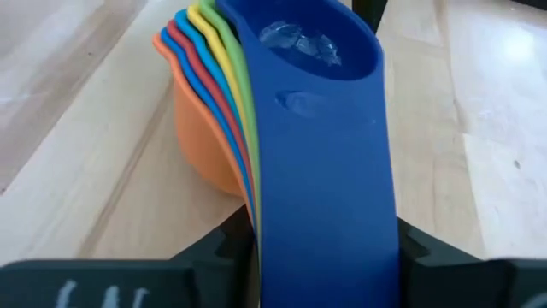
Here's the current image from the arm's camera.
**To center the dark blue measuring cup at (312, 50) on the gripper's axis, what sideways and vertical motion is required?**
0.3 cm right, 5.7 cm up

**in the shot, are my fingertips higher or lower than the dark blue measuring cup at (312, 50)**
Lower

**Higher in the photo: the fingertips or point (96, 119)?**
Point (96, 119)

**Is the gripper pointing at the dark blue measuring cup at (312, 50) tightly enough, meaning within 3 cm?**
No

